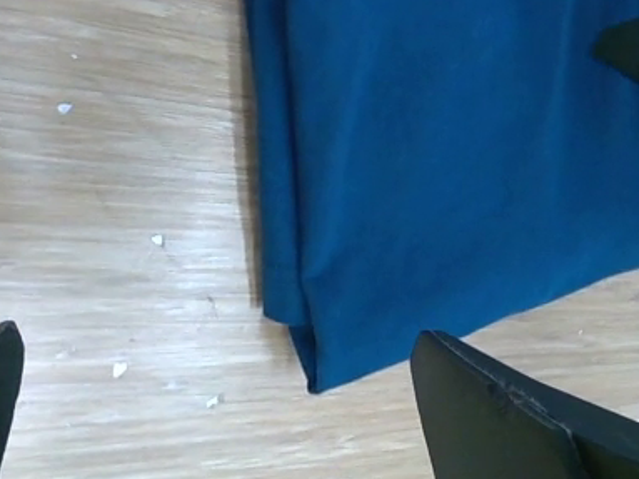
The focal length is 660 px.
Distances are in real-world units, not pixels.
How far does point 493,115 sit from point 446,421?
0.193 m

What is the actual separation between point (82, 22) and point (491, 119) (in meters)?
0.174

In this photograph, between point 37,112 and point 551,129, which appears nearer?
point 37,112

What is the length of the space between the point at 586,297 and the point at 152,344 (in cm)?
26.1

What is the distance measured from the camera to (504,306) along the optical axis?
0.322m

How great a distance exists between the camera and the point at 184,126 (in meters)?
0.245

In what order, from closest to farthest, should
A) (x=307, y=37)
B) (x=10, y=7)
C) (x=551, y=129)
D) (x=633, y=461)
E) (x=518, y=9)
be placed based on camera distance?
(x=633, y=461), (x=10, y=7), (x=307, y=37), (x=518, y=9), (x=551, y=129)

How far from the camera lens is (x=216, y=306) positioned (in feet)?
0.879

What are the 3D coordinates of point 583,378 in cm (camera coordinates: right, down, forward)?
(15.7, 8.3, 41.2)

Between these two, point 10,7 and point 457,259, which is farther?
point 457,259

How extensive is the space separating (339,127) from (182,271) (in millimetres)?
83

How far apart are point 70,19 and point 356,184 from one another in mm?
123

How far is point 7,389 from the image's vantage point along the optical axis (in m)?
0.129

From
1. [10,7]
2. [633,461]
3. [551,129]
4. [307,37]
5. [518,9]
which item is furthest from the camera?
[551,129]

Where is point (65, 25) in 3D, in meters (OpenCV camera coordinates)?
(-0.086, -0.073, 0.215)

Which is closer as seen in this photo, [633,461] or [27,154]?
[633,461]

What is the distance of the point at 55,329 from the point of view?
0.233 m

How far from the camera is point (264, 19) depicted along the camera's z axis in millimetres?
244

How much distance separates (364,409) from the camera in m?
0.324

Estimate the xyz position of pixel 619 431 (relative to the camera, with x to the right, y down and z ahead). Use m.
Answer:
(0.039, 0.025, 0.091)

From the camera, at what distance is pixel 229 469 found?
0.288 meters

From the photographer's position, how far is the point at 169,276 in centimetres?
25.4

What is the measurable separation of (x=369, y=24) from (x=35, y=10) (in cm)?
11.9
